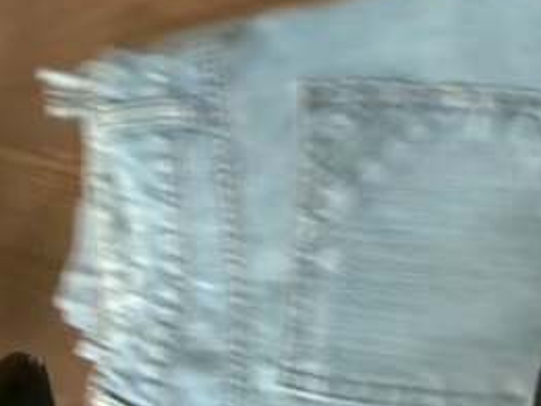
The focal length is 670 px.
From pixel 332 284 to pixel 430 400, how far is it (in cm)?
6.7

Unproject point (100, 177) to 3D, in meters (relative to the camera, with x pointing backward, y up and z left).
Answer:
(-0.388, 0.015, 0.097)

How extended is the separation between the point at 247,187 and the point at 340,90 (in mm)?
70

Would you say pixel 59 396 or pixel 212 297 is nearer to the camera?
pixel 212 297

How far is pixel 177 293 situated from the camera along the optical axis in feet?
1.198

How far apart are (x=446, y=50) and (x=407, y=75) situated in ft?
0.065

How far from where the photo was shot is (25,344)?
19.11 inches

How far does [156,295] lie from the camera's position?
1.224ft

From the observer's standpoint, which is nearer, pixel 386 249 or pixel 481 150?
pixel 481 150

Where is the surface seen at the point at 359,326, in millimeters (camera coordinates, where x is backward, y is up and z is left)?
(-319, -57, -42)

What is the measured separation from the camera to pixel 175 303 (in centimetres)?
36.7

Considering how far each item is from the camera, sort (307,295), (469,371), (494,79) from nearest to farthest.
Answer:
(494,79), (469,371), (307,295)

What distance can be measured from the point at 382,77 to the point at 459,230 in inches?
2.96

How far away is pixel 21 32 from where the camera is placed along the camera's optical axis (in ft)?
1.494

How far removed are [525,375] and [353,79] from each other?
0.480 feet

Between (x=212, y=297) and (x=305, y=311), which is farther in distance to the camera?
(x=212, y=297)

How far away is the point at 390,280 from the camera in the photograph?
30.8cm

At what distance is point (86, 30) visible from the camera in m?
0.419

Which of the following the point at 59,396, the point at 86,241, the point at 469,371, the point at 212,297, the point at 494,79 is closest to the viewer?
the point at 494,79

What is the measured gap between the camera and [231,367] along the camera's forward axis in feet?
1.167

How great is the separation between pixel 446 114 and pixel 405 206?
0.146ft

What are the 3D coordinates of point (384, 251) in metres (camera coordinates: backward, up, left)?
(-0.307, -0.022, -0.052)

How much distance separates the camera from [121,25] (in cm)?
40.2
